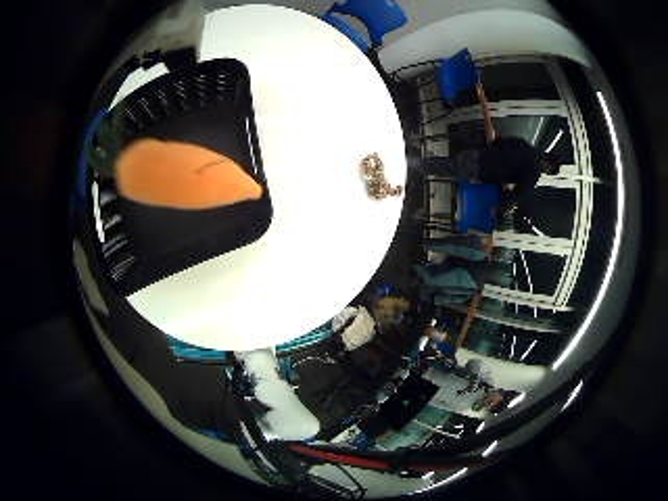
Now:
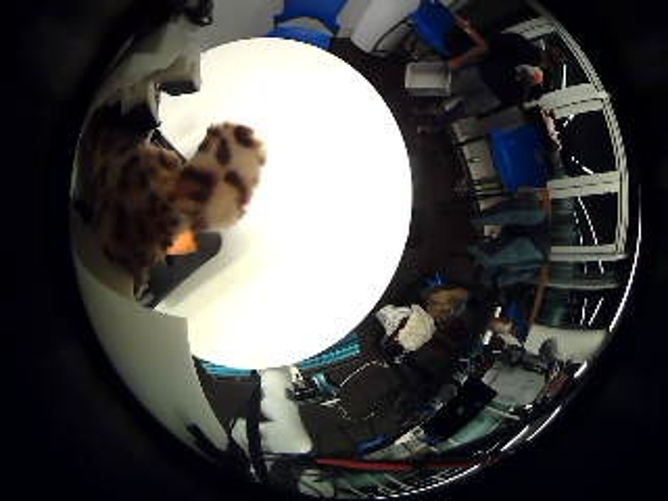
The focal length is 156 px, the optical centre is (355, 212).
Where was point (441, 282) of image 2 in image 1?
[389, 290]
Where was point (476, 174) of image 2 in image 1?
[434, 208]
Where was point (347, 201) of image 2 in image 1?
[362, 206]
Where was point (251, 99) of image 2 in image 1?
[315, 86]
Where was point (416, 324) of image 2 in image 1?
[360, 325]
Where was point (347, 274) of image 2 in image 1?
[347, 263]
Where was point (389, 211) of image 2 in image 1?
[384, 222]
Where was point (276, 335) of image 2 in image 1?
[276, 312]
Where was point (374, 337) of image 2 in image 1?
hidden
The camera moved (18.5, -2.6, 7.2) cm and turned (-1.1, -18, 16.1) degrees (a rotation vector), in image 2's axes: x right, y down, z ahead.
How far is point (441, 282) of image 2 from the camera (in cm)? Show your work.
Match in image 1: (389, 290)
Lens distortion: too large to triangulate
Depth: about 107.1 cm
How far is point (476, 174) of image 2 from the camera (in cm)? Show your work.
Match in image 1: (434, 208)
Lens distortion: too large to triangulate
Depth: about 190.3 cm
